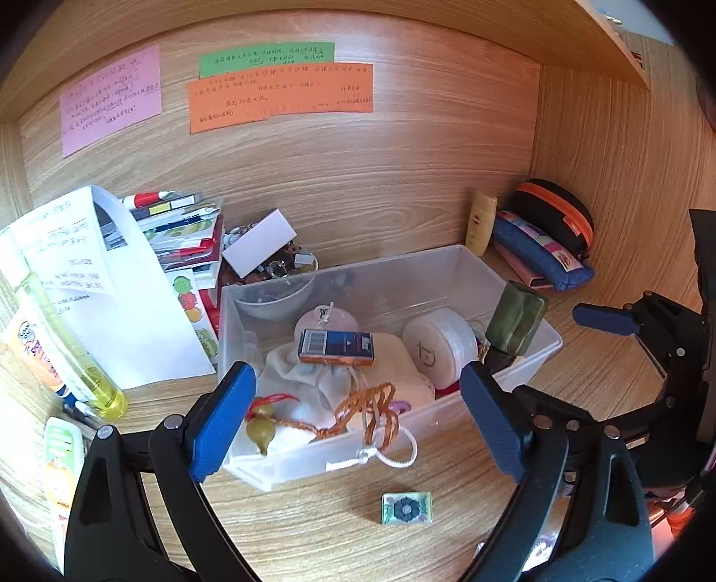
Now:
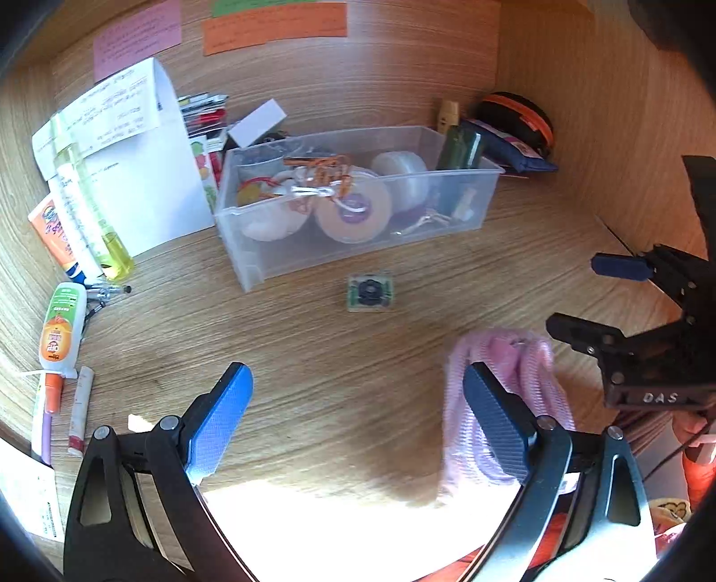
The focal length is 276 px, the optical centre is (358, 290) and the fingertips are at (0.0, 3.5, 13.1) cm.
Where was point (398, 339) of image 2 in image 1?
[433, 549]
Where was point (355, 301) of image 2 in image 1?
[391, 519]
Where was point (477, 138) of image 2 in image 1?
[541, 305]
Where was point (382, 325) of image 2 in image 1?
[418, 537]
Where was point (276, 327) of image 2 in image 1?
[306, 537]
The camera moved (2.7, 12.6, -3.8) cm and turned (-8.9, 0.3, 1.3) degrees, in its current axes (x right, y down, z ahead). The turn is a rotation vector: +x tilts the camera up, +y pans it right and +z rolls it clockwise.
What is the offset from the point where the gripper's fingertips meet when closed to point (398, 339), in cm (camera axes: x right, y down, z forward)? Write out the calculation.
Match in image 1: (433, 549)
Lens distortion: too large to triangulate
Depth by eye ≈ 18.7 cm
Right of the camera = (x - centre x) * depth / focal length = (398 - 358) * 18.7 / 276 = 2.7 cm
Down from the camera = (y - centre y) * depth / focal length = (339 - 290) * 18.7 / 276 = 3.3 cm
Offset = (right, down, depth) - fingertips = (2.7, 3.3, 18.7) - (0.0, 3.5, 13.1) = (2.7, -0.2, 5.6) cm
Would the fingertips close on that exact spot? no
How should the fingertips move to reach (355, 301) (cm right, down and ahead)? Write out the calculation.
Match in image 1: (391, 519)
Lens distortion: too large to triangulate
Depth by eye ≈ 19.8 cm
Right of the camera = (x - centre x) * depth / focal length = (355 - 358) * 19.8 / 276 = -0.2 cm
Down from the camera = (y - centre y) * depth / focal length = (301 - 290) * 19.8 / 276 = 0.8 cm
Offset = (right, down, depth) - fingertips = (-0.2, 0.8, 19.8) - (0.0, 3.5, 13.1) = (-0.2, -2.7, 6.7) cm
Would the fingertips close on that exact spot? no
